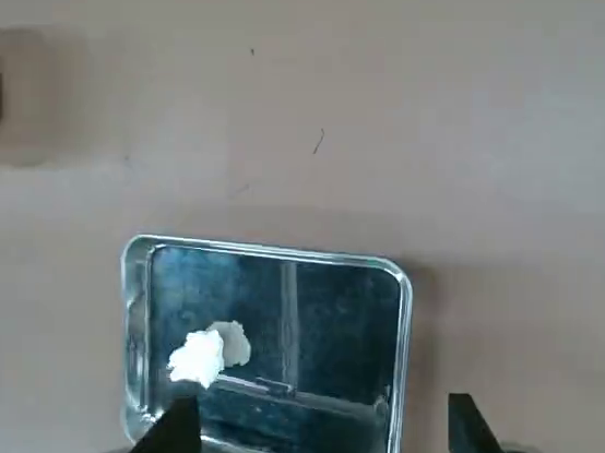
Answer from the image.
Operator: Say how far the tool tip is from the metal tray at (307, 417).
Robot: 8.3 inches.
